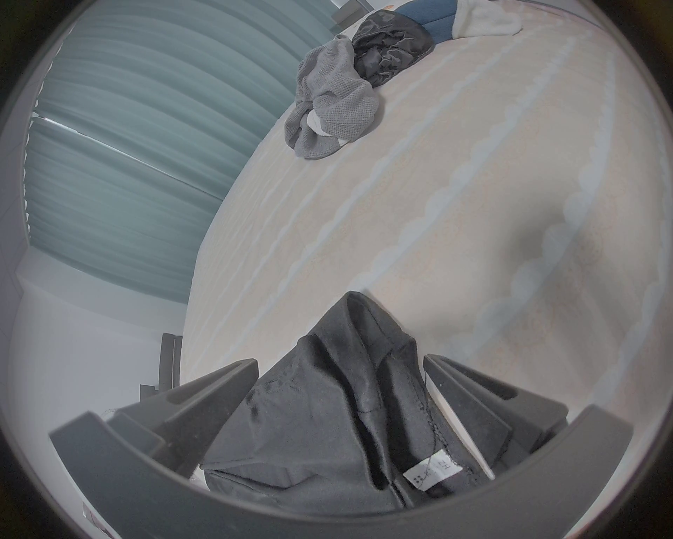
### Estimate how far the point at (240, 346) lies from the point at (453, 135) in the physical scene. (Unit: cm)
36.4 cm

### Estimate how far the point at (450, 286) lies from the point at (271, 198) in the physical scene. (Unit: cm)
34.6 cm

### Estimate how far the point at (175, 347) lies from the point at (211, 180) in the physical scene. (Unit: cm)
192.9 cm

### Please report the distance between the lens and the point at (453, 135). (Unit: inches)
4.6 in

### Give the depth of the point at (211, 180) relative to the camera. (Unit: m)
1.168 m

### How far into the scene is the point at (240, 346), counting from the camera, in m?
0.248 m

